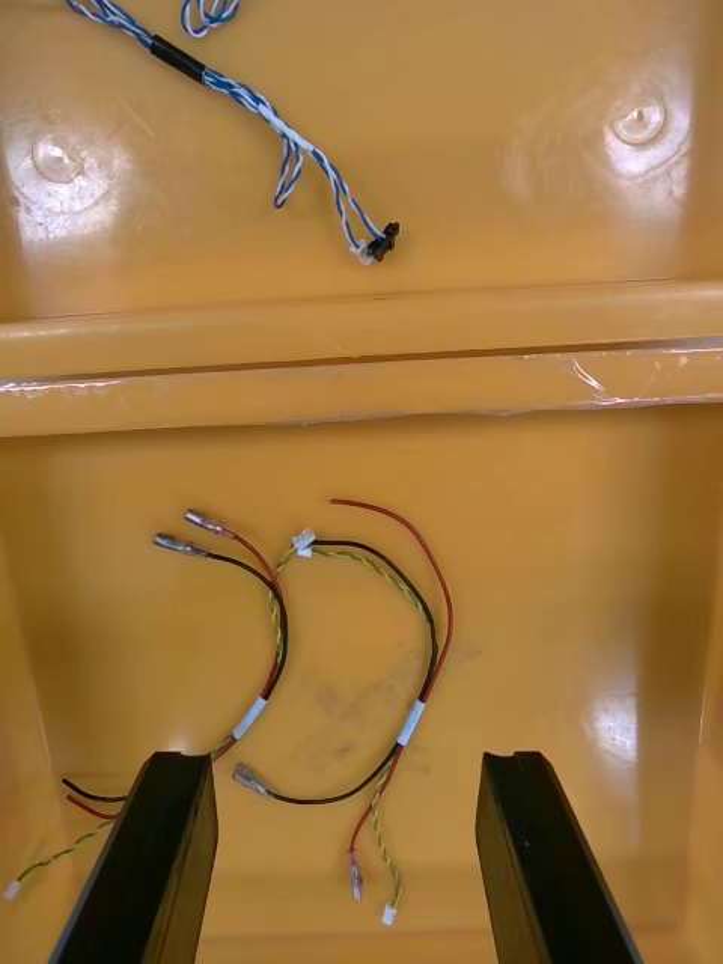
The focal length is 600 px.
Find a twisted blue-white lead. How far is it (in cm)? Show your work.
Position in the image: (196, 18)
Endpoints: (181, 19), (232, 19)
Span in the image = 232 - 181 = 51 px
Actual span ≈ 1.7 cm
Distance from the camera = focal length · actual span / span in the image = 600 · 1.7 / 51 = 20.0 cm
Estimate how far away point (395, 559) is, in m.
0.247
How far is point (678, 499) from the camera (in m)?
0.240
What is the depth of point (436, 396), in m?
0.167
